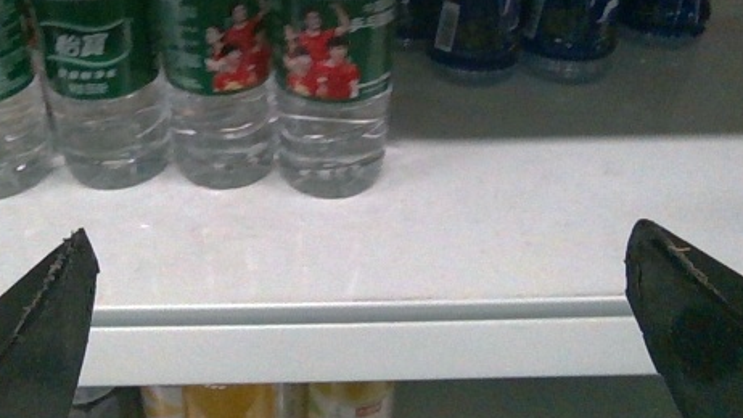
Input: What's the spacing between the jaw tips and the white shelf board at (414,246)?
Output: 9.1 in
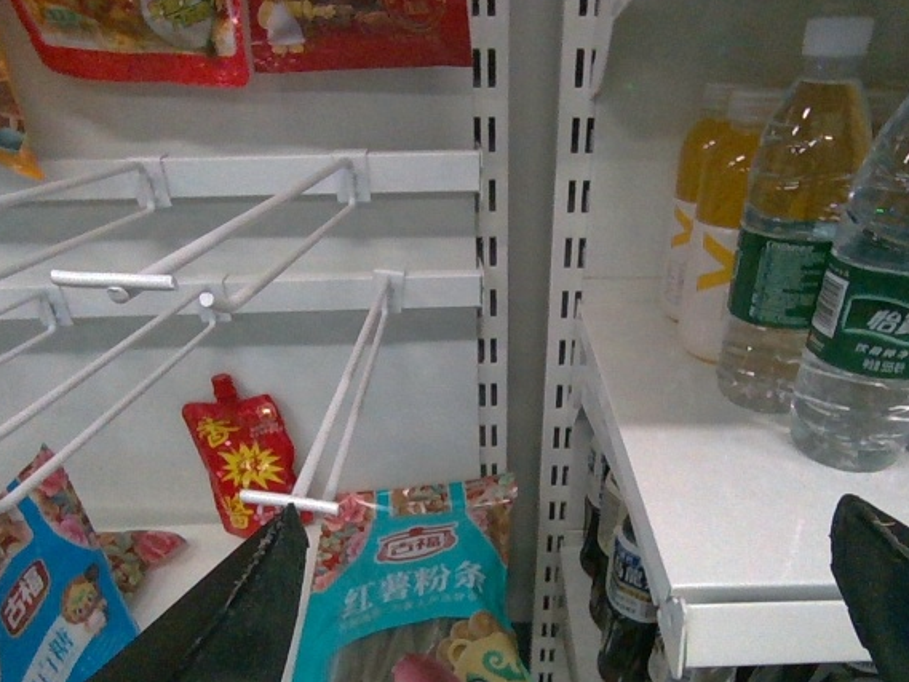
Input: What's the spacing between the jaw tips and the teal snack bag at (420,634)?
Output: 17.1 in
